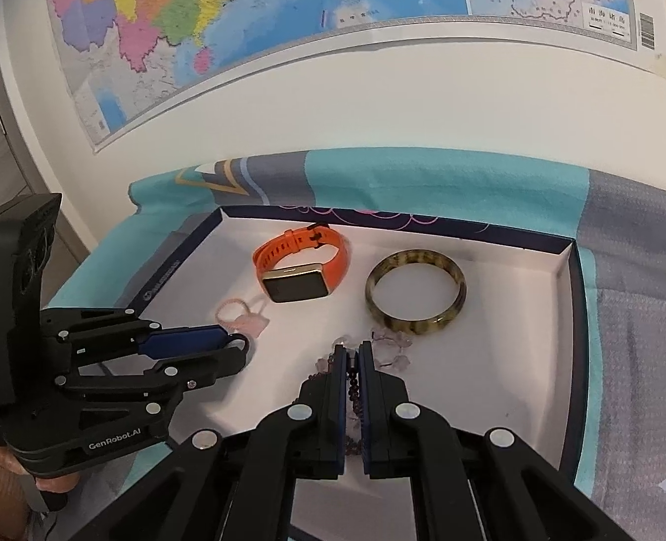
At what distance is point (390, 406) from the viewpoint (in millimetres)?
82

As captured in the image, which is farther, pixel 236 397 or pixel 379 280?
pixel 379 280

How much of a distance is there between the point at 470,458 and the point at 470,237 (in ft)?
0.471

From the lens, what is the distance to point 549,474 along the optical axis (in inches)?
1.73

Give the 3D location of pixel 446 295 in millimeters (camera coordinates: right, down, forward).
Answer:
(68, 15, 174)

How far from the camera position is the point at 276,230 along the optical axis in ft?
0.847

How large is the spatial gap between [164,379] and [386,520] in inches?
4.76

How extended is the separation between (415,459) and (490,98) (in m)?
0.235

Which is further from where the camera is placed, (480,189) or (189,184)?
(189,184)

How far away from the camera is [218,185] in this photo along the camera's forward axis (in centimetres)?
36.6

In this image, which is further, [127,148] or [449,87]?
[127,148]

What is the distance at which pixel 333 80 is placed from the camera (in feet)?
0.754

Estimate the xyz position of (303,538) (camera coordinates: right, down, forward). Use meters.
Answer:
(-0.013, 0.101, 0.081)

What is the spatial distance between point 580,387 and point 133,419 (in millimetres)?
188

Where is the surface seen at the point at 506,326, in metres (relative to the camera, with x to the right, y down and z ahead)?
(0.096, 0.031, 0.148)

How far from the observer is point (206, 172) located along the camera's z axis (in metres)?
0.358

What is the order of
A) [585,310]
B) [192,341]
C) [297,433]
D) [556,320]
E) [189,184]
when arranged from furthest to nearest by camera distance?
[189,184] → [192,341] → [556,320] → [585,310] → [297,433]

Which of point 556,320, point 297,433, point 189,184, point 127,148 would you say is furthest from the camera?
point 127,148

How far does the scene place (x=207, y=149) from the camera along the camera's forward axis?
35.7 centimetres

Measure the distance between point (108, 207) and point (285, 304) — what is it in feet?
2.789

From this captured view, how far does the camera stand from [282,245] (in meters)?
0.234

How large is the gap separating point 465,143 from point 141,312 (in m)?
0.302

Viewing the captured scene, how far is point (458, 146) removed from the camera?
22.0cm
